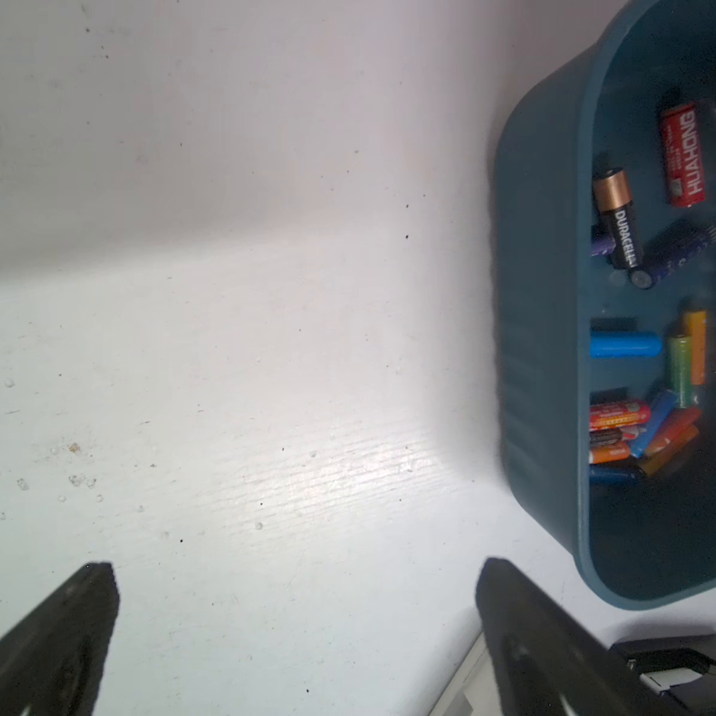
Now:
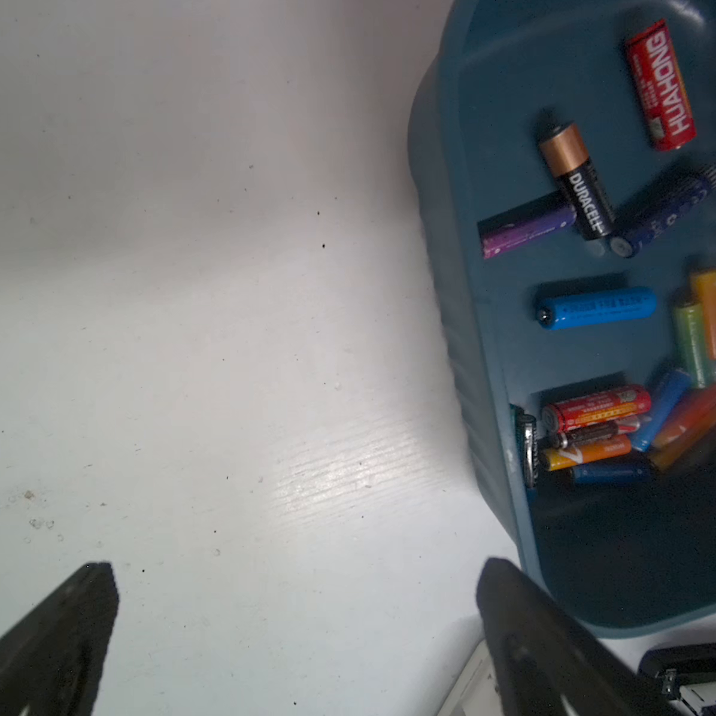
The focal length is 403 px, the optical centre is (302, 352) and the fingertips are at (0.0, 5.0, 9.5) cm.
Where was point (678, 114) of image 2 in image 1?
[695, 179]
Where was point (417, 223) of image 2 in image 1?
[488, 231]
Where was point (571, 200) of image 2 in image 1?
[612, 233]
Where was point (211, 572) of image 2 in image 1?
[250, 547]
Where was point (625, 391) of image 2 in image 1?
[631, 403]
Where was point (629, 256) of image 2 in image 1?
[647, 288]
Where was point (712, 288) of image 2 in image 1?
[699, 325]
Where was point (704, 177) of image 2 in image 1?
[706, 233]
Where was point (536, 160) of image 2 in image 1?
[591, 194]
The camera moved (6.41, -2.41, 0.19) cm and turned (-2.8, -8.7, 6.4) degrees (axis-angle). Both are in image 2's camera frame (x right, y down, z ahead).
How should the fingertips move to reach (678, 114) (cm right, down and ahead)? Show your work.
In image 1: (695, 179)
Lens distortion: small
Corrected for the turn = (695, 179) rotated by (2.8, 8.7, -6.4) degrees = (821, 63)
Disparity in x = 821 - 678 = 143 px
Pixels from centre = 821 - 302 = 519 px
Depth = (focal length * move right - pixels from centre * move ahead) / disparity = (403 * 6.41 - 519 * 0.19) / 143 = (2583.23 - 98.61) / 143 = 2484.62 / 143 = 17.4 cm
Right of the camera ≈ 16.3 cm
Down from the camera ≈ -9.7 cm
Offset = (right, down, depth) - fingertips = (16.3, -9.7, 17.4) - (0.0, 5.0, 9.5) = (16.3, -14.7, 7.9) cm
Between the fingers? no
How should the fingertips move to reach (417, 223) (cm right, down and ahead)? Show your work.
In image 1: (488, 231)
Lens distortion: small
Corrected for the turn = (488, 231) rotated by (2.8, 8.7, -6.4) degrees = (555, 172)
Disparity in x = 555 - 417 = 138 px
Pixels from centre = 555 - 302 = 253 px
Depth = (focal length * move right - pixels from centre * move ahead) / disparity = (403 * 6.41 - 253 * 0.19) / 138 = (2583.23 - 48.07) / 138 = 2535.16 / 138 = 18.4 cm
Right of the camera ≈ 5.3 cm
Down from the camera ≈ -5.5 cm
Offset = (right, down, depth) - fingertips = (5.3, -5.5, 18.4) - (0.0, 5.0, 9.5) = (5.3, -10.5, 8.9) cm
Between the fingers? no
